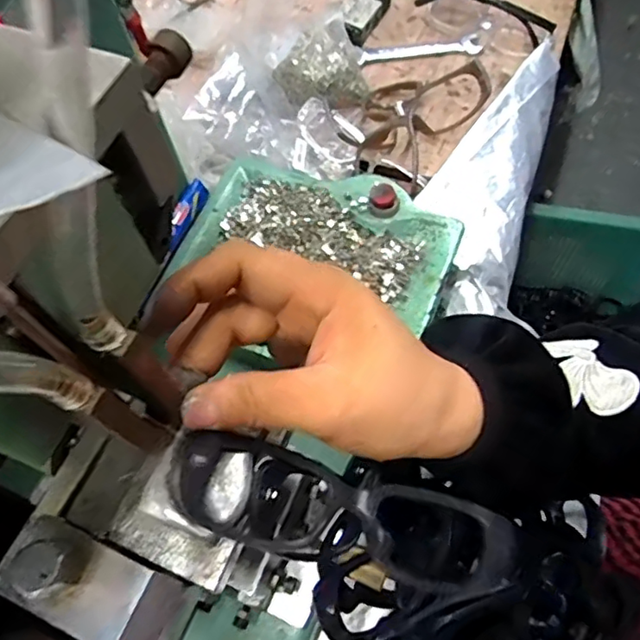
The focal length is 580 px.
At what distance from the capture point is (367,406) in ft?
0.727

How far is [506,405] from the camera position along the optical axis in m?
0.251

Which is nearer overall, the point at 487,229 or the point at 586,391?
the point at 586,391

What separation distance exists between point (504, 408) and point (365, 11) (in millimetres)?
650

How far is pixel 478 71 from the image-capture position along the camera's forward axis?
0.622 m

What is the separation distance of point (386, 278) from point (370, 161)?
0.201 meters

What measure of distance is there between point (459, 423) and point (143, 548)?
0.141m

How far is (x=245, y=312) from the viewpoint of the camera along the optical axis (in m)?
0.238

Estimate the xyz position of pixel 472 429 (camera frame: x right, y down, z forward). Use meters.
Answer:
(0.066, 0.047, 0.252)

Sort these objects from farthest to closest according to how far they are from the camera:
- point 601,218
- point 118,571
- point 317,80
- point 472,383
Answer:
1. point 601,218
2. point 317,80
3. point 472,383
4. point 118,571

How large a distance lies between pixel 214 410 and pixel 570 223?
4.137 feet

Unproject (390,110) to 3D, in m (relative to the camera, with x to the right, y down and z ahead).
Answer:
(0.077, -0.229, 0.629)

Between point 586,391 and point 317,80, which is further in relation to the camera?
point 317,80

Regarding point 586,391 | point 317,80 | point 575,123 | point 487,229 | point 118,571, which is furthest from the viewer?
point 575,123

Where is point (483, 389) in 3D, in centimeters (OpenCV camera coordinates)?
(7.1, 3.0, 25.5)

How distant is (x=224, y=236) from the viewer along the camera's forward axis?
0.458 meters

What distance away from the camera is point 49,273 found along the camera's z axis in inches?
5.69

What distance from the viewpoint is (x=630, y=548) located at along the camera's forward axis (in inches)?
18.59

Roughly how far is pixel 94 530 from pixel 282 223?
27.2 centimetres

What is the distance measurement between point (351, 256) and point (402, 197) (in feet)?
0.228

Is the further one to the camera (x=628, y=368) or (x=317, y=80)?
(x=317, y=80)

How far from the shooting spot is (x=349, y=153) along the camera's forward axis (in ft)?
1.911

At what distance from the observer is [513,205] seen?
53.9 centimetres
